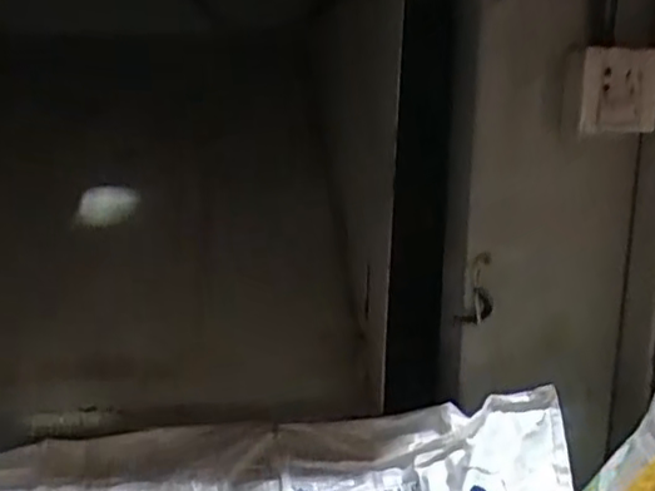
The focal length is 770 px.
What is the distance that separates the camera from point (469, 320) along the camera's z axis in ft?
2.906

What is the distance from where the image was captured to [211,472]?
2.639ft

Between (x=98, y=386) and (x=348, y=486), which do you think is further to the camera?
(x=98, y=386)

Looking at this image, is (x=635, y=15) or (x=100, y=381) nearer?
(x=635, y=15)

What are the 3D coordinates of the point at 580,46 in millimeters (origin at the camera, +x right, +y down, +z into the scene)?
(295, -231, 896)

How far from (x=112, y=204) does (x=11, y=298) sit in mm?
194

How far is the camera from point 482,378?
0.911 meters

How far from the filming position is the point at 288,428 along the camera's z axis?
0.865 meters

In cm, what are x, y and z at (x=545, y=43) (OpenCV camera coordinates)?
(23.8, -22.1, 84.0)

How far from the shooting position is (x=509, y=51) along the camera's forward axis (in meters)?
0.799

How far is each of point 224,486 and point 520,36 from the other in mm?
556

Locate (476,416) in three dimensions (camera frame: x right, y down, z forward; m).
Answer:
(0.158, 0.182, 0.818)

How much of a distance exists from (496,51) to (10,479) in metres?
0.662

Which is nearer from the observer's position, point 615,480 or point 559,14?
point 615,480

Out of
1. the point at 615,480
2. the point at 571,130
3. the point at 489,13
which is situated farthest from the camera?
the point at 571,130

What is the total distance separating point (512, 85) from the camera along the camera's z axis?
843 millimetres

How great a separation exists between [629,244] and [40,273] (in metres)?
0.768

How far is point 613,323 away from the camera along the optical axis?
0.914 m

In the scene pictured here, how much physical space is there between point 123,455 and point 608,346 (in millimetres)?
570

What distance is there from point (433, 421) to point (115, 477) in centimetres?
33.9

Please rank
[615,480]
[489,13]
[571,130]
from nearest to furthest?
[615,480] < [489,13] < [571,130]

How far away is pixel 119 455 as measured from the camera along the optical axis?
823 mm

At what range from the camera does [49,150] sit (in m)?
1.109
